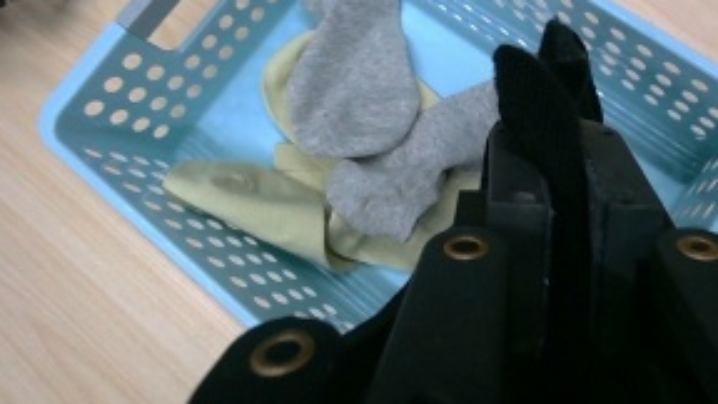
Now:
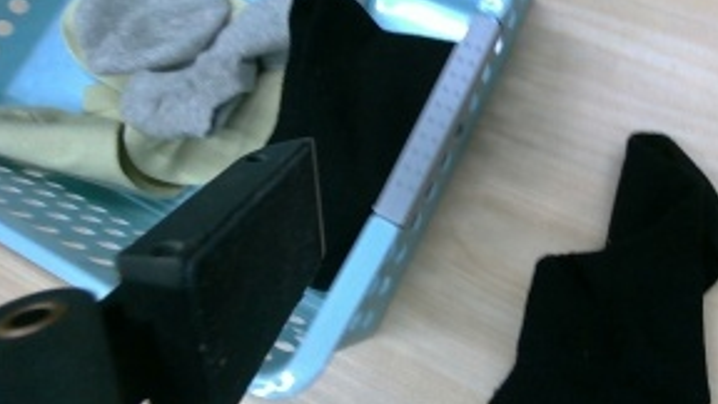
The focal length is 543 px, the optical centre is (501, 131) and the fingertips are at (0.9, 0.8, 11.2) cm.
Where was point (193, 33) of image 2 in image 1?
[388, 123]
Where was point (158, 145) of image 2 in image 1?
[352, 231]
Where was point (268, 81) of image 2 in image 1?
[451, 184]
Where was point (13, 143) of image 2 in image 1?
[241, 215]
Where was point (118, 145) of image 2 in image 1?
[324, 230]
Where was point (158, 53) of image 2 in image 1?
[363, 144]
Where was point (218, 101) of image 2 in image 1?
[420, 210]
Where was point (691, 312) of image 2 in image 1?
out of view
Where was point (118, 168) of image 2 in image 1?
[322, 250]
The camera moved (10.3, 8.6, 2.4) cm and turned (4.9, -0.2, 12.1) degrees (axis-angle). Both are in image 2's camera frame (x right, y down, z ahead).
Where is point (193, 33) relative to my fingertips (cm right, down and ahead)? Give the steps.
Match in image 1: (388, 123)
Lens distortion: small
Without the rotation = (388, 123) rotated by (-4.9, 0.2, -12.1) degrees = (395, 193)
Shift in x = 395 − 193 = 202 px
Pixels from centre = 395 − 501 = -106 px
Depth = (focal length × move right − pixels from centre × move ahead) ÷ shift = (543 × 10.3 − (-106) × 2.4) ÷ 202 = (5592.9 − (-254.4)) ÷ 202 = 5847.3 ÷ 202 = 28.9 cm
Right of the camera = (x − centre x) × depth ÷ focal length = (193 − 501) × 28.9 ÷ 543 = -16.4 cm
Down from the camera = (y − centre y) × depth ÷ focal length = (33 − 131) × 28.9 ÷ 543 = -5.2 cm
From the fingertips = (right, down, depth) − fingertips = (-16.4, -5.2, 28.9) − (0.9, 0.8, 11.2) = (-17.3, -6.0, 17.7) cm
Is that point where the fingertips would close? no
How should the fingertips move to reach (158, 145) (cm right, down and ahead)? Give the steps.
Match in image 1: (352, 231)
Lens distortion: small
Without the rotation = (352, 231) rotated by (-4.9, 0.2, -12.1) degrees = (380, 309)
Shift in x = 380 − 158 = 222 px
Pixels from centre = 380 − 501 = -121 px
Depth = (focal length × move right − pixels from centre × move ahead) ÷ shift = (543 × 10.3 − (-121) × 2.4) ÷ 222 = (5592.9 − (-290.4)) ÷ 222 = 5883.3 ÷ 222 = 26.5 cm
Right of the camera ≈ -16.9 cm
Down from the camera ≈ 0.7 cm
From the fingertips = (right, down, depth) − fingertips = (-16.9, 0.7, 26.5) − (0.9, 0.8, 11.2) = (-17.8, -0.1, 15.3) cm
Is that point where the fingertips would close? no
